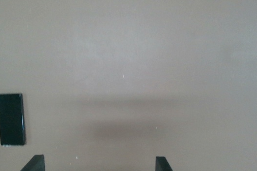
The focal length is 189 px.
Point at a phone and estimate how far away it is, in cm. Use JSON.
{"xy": [11, 119], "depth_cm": 55.1}
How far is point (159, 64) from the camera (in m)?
0.536
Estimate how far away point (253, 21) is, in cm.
52.1
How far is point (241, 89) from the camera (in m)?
0.542
